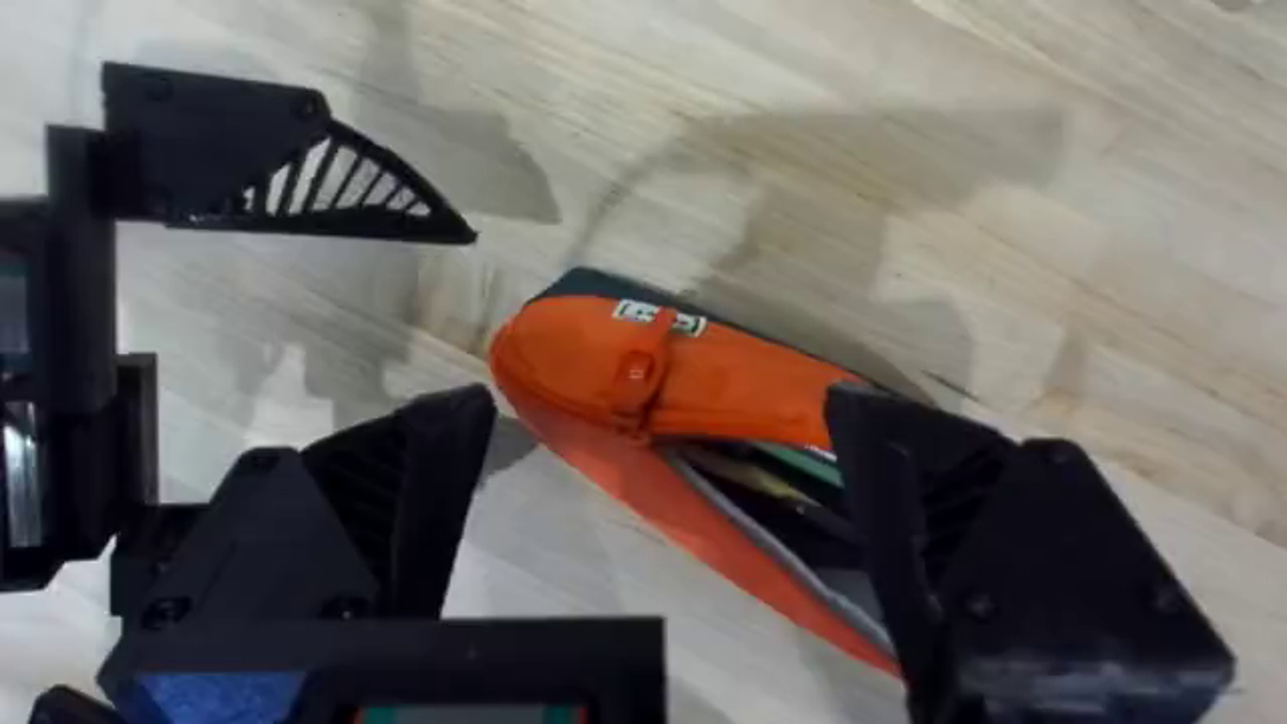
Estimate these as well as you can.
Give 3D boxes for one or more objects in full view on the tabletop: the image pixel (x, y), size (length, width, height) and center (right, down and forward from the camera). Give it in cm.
orange pencil case: [604, 369], [19.2, 9.2, 10.0], [3.2, 2.8, 30.2] cm

